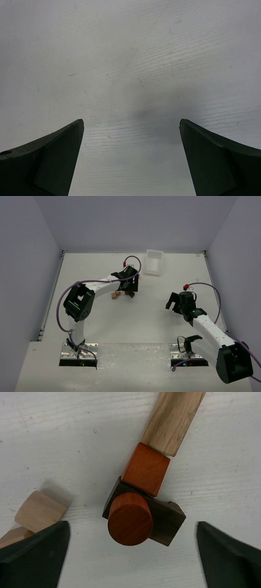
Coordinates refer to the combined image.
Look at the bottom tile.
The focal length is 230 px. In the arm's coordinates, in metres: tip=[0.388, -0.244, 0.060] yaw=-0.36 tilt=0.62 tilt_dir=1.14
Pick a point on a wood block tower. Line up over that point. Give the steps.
Wood block tower: at (129, 519)
Spot straight below the gripper: (130, 534)
Offset right in the image ≈ -0.001 m
Offset up in the image ≈ 0.010 m
Image right, in the arm's axes = (cos(yaw), sin(yaw)) = (cos(-0.36), sin(-0.36)) = (0.936, -0.352)
Image up, in the arm's axes = (-sin(yaw), cos(yaw)) = (0.352, 0.936)
Move = offset right * image right + offset up * image up = -0.001 * (0.936, -0.352) + 0.010 * (0.352, 0.936) = (0.003, 0.010) m
Goal = tip + move = (0.388, -0.244) + (0.003, 0.010) = (0.391, -0.234) m
Length of the move = sqrt(0.003^2 + 0.010^2) = 0.010 m
Lined up before the move (within 0.02 m)? 0.010 < 0.02, so yes
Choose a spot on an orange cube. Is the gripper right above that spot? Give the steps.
Orange cube: at (146, 469)
Spot straight below the gripper: (130, 534)
Offset right in the image ≈ 0.013 m
Offset up in the image ≈ 0.040 m
Image right, in the arm's axes = (cos(yaw), sin(yaw)) = (cos(-0.36), sin(-0.36)) = (0.936, -0.352)
Image up, in the arm's axes = (-sin(yaw), cos(yaw)) = (0.352, 0.936)
Move = offset right * image right + offset up * image up = 0.013 * (0.936, -0.352) + 0.040 * (0.352, 0.936) = (0.026, 0.033) m
Goal = tip + move = (0.388, -0.244) + (0.026, 0.033) = (0.414, -0.211) m
Length of the move = sqrt(0.026^2 + 0.033^2) = 0.042 m
Lined up (within 0.02 m)? 0.042 >= 0.02, so no
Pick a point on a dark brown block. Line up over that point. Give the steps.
Dark brown block: at (167, 522)
Spot straight below the gripper: (130, 534)
Offset right in the image ≈ 0.029 m
Offset up in the image ≈ -0.002 m
Image right, in the arm's axes = (cos(yaw), sin(yaw)) = (cos(-0.36), sin(-0.36)) = (0.936, -0.352)
Image up, in the arm's axes = (-sin(yaw), cos(yaw)) = (0.352, 0.936)
Move = offset right * image right + offset up * image up = 0.029 * (0.936, -0.352) + (-0.002) * (0.352, 0.936) = (0.026, -0.012) m
Goal = tip + move = (0.388, -0.244) + (0.026, -0.012) = (0.414, -0.256) m
Length of the move = sqrt(0.026^2 + (-0.012)^2) = 0.029 m
Lined up before the move (within 0.02 m)? 0.029 >= 0.02, so no
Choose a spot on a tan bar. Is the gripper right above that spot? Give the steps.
Tan bar: at (175, 409)
Spot straight below the gripper: (130, 534)
Offset right in the image ≈ 0.034 m
Offset up in the image ≈ 0.085 m
Image right, in the arm's axes = (cos(yaw), sin(yaw)) = (cos(-0.36), sin(-0.36)) = (0.936, -0.352)
Image up, in the arm's axes = (-sin(yaw), cos(yaw)) = (0.352, 0.936)
Move = offset right * image right + offset up * image up = 0.034 * (0.936, -0.352) + 0.085 * (0.352, 0.936) = (0.062, 0.068) m
Goal = tip + move = (0.388, -0.244) + (0.062, 0.068) = (0.450, -0.176) m
Length of the move = sqrt(0.062^2 + 0.068^2) = 0.092 m
Lined up (within 0.02 m)? 0.092 >= 0.02, so no
